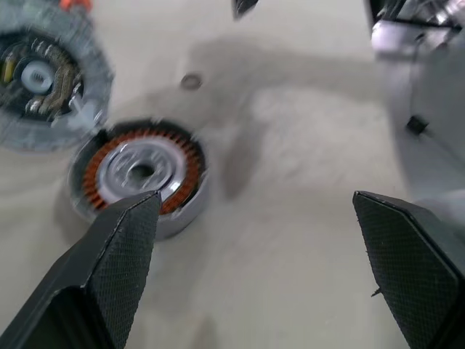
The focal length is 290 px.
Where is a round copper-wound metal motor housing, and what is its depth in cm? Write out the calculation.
Pixel: (142, 155)
Opposite edges: (75, 156), (207, 193)
Apparent span = sqrt((207 - 75)**2 + (193 - 156)**2) = 137 px
True span ~ 8.9 cm
Distance from the camera = focal length * true span / apparent span = 290 * 8.9 / 137 = 18.8 cm
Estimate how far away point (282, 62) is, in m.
0.287
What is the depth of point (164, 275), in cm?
16.1
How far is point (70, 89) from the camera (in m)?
0.172
